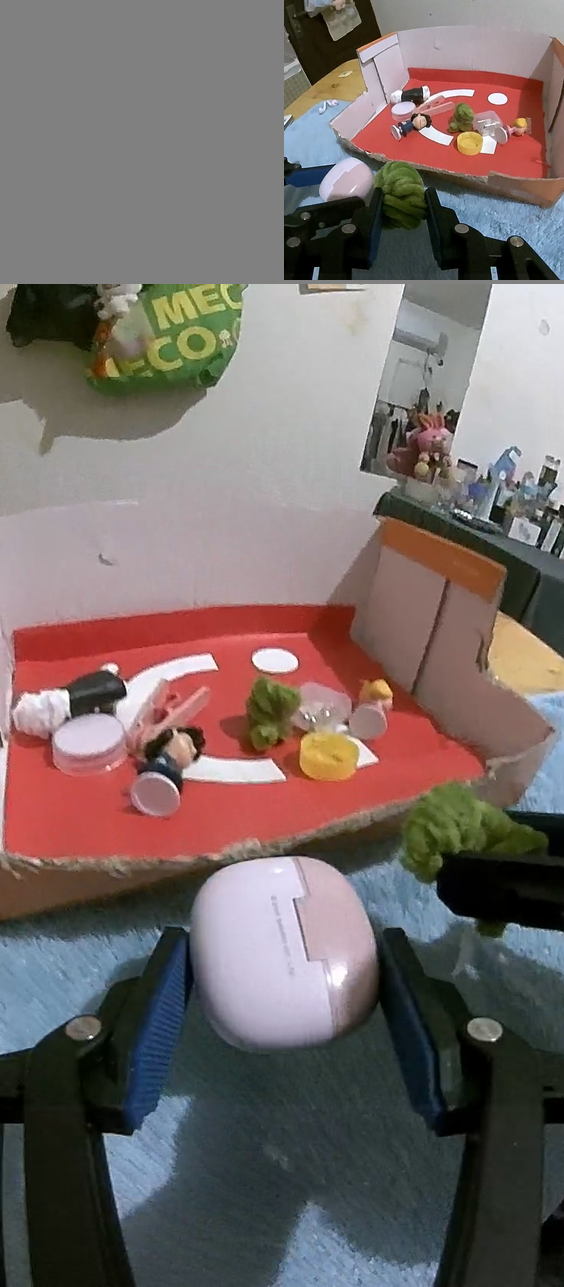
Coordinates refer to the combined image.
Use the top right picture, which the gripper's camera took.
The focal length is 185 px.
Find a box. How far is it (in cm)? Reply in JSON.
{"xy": [554, 188], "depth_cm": 10.7}
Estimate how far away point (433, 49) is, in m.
0.296
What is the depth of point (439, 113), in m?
0.268
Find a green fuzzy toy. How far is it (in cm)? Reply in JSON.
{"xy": [402, 194], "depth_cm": 10.8}
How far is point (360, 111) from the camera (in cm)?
27.9
